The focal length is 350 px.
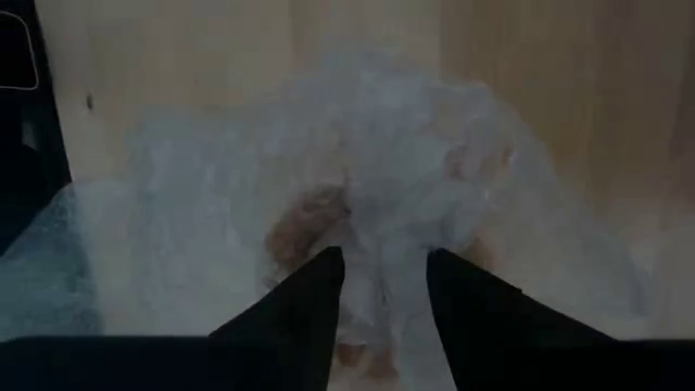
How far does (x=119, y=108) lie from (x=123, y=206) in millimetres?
65

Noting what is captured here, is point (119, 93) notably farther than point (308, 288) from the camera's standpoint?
Yes

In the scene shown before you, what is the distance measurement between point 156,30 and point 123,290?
175 millimetres

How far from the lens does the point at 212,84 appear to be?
0.726 feet

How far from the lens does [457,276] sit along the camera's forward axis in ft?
0.26

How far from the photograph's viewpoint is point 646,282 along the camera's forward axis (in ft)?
0.70

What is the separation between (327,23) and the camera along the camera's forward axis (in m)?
0.21

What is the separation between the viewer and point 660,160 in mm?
202

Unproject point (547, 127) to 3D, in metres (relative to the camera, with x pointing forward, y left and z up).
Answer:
(0.207, -0.118, 0.041)

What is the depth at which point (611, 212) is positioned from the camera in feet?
0.69

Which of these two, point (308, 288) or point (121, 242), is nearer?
point (308, 288)

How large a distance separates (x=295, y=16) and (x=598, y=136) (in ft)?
0.63

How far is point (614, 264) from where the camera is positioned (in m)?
0.21

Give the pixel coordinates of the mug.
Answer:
(310, 222)

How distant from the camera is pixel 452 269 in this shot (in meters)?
0.08

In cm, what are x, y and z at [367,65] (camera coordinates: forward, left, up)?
(20.8, -1.1, 7.8)

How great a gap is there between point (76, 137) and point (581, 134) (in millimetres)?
323

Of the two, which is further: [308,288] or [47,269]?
[47,269]

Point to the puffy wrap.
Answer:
(369, 175)
